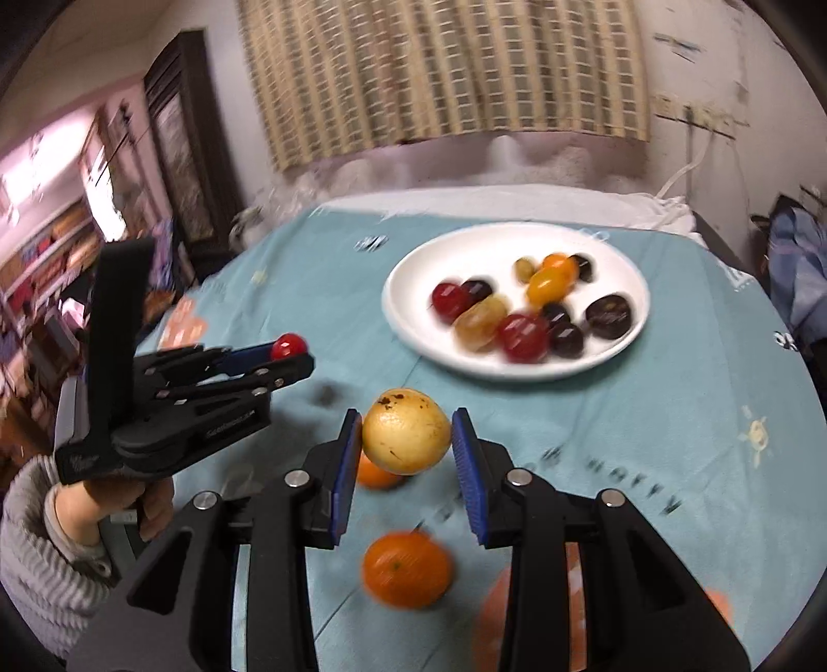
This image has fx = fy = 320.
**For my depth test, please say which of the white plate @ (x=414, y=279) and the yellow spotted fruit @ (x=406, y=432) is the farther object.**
the white plate

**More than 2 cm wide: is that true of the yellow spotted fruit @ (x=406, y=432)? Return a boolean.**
true

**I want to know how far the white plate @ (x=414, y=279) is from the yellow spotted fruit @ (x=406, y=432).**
24.7 cm

